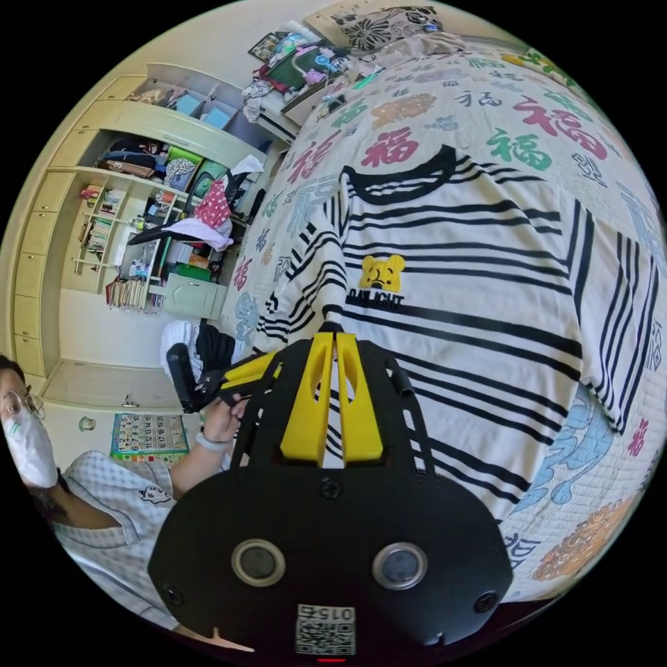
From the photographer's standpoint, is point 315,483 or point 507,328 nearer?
point 315,483

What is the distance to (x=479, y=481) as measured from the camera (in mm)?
145

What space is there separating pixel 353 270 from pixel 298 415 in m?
0.261

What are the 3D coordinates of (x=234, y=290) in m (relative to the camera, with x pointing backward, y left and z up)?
(-0.628, 0.344, 0.170)

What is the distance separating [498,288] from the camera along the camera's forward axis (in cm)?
16.2

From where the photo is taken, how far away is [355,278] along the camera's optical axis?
0.936 ft

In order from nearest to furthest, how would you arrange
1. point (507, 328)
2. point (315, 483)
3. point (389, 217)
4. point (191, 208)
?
point (315, 483) → point (507, 328) → point (389, 217) → point (191, 208)

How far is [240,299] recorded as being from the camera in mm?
576

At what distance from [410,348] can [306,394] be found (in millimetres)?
182

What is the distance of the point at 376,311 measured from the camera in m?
0.259

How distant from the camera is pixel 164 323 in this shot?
78.61 inches

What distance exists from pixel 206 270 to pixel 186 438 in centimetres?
189.6

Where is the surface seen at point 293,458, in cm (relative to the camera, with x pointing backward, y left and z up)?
(-5.8, 1.3, -4.0)

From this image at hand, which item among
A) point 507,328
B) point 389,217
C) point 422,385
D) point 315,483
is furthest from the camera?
point 389,217

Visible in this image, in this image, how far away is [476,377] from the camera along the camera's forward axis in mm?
172

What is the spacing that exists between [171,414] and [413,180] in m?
2.582

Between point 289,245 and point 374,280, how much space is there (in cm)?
26.7

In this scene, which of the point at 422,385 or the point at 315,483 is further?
the point at 422,385

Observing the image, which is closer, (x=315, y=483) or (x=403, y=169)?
(x=315, y=483)

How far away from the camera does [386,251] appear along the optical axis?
0.259 m

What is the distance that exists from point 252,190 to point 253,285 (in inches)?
85.01

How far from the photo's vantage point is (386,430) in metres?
0.065

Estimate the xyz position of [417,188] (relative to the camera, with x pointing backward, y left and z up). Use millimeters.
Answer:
(-231, -132, 229)
